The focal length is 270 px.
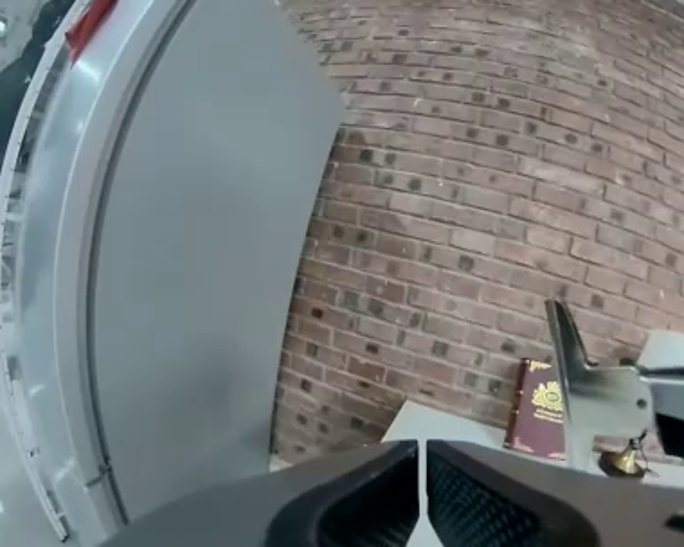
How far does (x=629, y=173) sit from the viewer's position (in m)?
0.450

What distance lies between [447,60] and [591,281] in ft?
2.533

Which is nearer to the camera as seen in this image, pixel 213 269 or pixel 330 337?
pixel 213 269

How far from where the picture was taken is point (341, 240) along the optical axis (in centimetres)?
78.5

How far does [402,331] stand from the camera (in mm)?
699

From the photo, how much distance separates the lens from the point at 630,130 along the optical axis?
44.4 centimetres

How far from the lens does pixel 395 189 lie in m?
0.726

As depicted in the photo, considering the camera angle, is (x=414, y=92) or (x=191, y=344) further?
(x=414, y=92)

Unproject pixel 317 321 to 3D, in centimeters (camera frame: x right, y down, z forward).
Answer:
(-7.4, 13.9, 80.7)

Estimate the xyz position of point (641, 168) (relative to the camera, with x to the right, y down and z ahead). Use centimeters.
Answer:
(77.4, -32.5, 43.2)

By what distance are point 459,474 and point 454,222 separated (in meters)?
0.667

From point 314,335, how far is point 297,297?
4.87 inches

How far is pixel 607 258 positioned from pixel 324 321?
80.0 centimetres

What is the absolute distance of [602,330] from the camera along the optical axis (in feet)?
1.545

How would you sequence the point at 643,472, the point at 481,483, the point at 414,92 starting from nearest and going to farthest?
1. the point at 481,483
2. the point at 643,472
3. the point at 414,92

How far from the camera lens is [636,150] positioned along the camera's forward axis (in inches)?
17.25

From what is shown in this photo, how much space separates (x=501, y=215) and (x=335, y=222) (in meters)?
0.456

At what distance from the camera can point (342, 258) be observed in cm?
78.0

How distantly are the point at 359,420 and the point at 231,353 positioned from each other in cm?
41.5

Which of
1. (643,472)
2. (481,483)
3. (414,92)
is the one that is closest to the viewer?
(481,483)

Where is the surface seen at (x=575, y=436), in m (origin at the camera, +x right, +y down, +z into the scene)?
(0.193, 0.141, 0.150)

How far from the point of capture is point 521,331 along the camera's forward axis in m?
0.566

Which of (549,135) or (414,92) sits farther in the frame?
(414,92)
